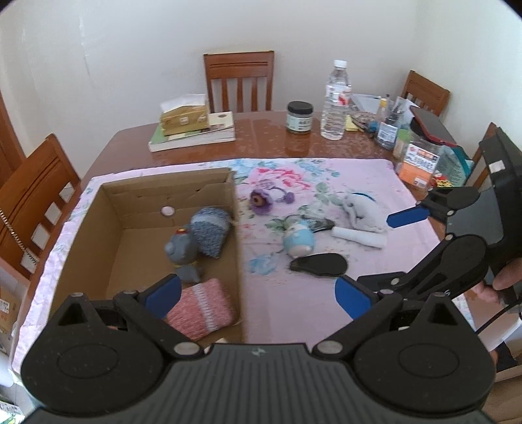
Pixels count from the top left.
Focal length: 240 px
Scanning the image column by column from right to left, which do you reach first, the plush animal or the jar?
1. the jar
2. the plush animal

1

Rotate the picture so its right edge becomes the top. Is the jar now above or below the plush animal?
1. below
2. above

2

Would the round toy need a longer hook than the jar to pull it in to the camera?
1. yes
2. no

2

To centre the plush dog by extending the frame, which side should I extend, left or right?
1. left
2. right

2

